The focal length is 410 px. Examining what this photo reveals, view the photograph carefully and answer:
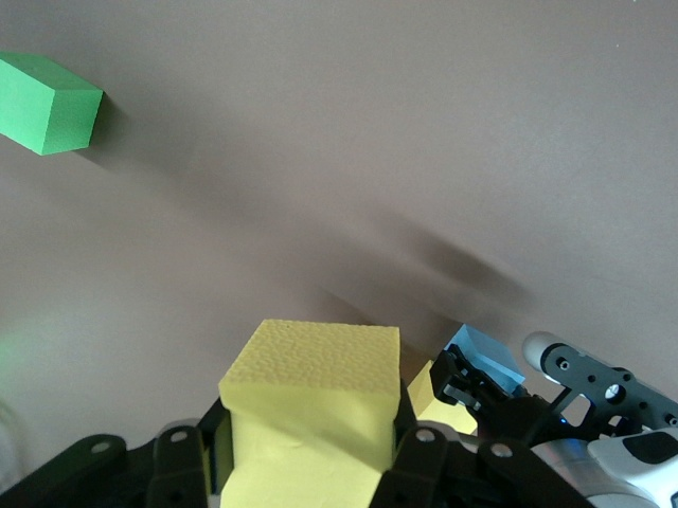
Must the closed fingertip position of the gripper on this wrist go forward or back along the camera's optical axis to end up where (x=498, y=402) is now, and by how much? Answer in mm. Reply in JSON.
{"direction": "forward", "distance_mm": 132}

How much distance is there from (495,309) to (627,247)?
0.471 ft

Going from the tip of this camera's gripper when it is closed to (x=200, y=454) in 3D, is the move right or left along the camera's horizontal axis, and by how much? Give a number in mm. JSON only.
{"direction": "left", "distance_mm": 27}

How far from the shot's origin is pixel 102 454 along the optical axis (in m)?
0.104

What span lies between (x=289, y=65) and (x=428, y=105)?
130 millimetres

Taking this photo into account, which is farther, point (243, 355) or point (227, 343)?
point (227, 343)

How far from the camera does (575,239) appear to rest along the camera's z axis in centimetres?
41.2

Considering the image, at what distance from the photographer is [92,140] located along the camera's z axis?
404mm

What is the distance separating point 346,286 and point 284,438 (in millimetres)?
322

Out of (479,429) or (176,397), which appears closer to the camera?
(479,429)

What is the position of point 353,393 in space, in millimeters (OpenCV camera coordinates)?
(3, 41, 124)

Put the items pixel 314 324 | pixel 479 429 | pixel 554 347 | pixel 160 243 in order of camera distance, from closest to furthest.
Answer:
pixel 314 324
pixel 554 347
pixel 479 429
pixel 160 243

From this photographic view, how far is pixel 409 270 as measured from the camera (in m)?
0.437

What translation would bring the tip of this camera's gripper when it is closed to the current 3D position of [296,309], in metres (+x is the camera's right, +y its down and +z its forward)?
(-0.042, -0.004, 0.302)

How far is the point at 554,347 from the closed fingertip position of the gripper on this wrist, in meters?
0.156

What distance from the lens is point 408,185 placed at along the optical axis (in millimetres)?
402

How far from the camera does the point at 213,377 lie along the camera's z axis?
0.513 meters

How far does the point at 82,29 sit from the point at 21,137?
0.112 meters

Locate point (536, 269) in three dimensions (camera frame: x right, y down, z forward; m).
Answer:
(0.203, 0.011, 0.427)

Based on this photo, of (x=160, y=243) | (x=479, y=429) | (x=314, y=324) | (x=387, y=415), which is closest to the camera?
(x=387, y=415)

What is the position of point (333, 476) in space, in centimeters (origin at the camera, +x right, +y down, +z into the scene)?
(-0.3, 7.0, 13.2)

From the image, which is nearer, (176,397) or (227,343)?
(227,343)

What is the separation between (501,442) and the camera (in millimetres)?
111

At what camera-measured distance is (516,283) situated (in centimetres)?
43.5

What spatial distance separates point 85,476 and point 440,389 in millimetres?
272

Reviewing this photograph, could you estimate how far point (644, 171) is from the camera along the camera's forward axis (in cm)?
38.2

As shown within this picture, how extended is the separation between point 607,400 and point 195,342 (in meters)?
0.420
